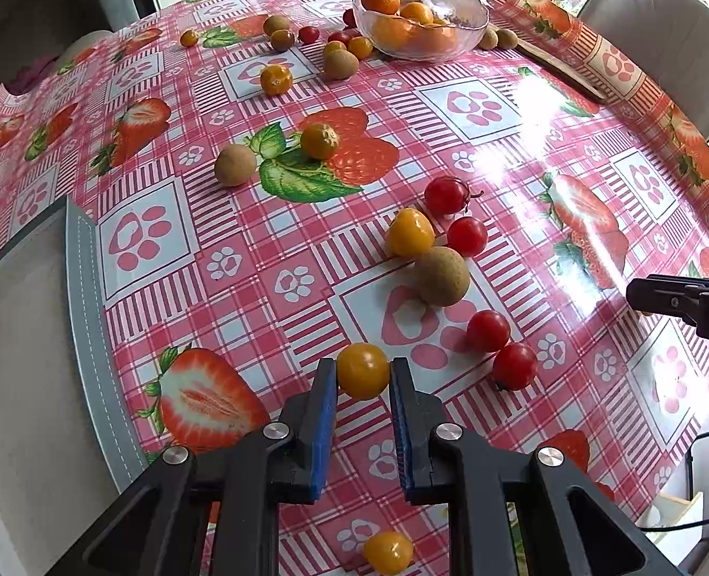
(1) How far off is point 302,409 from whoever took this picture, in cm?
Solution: 9.2 cm
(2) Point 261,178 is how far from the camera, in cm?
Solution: 18.5 cm
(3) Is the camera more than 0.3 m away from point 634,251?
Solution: no
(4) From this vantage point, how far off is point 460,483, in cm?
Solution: 6.1 cm
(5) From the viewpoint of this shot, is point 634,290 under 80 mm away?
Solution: no
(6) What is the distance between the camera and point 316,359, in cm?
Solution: 14.7 cm
